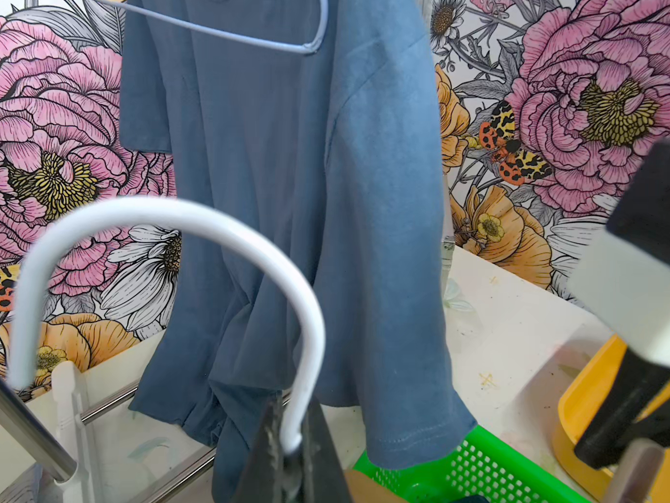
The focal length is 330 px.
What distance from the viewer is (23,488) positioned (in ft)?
1.202

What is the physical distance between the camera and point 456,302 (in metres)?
0.662

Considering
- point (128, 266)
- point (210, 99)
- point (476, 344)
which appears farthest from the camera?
point (476, 344)

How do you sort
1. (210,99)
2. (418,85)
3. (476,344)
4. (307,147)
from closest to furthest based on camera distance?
(418,85)
(307,147)
(210,99)
(476,344)

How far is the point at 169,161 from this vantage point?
49.5 centimetres

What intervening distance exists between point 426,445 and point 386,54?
0.625 ft

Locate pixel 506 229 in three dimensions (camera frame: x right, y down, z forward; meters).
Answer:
(0.363, -0.048, 0.757)

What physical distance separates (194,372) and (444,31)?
2.516 feet

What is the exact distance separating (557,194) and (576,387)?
336 mm

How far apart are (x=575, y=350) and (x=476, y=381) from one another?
7.06 inches

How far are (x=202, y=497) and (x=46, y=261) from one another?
46.2 centimetres

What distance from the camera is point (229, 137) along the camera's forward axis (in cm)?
30.6

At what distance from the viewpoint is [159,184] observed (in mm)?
500

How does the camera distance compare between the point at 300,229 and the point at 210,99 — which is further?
the point at 210,99

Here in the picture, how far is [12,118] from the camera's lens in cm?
35.0

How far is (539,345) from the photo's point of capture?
0.588m

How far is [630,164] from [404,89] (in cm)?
60.4

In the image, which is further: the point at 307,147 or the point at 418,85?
the point at 307,147

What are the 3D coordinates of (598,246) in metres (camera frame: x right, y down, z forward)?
(0.071, -0.002, 0.098)

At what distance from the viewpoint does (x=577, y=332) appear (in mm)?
608

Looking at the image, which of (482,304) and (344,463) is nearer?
(344,463)

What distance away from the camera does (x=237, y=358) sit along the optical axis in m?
0.361

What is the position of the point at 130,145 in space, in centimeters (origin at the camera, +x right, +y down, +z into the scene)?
(-30.2, -14.6, 44.2)
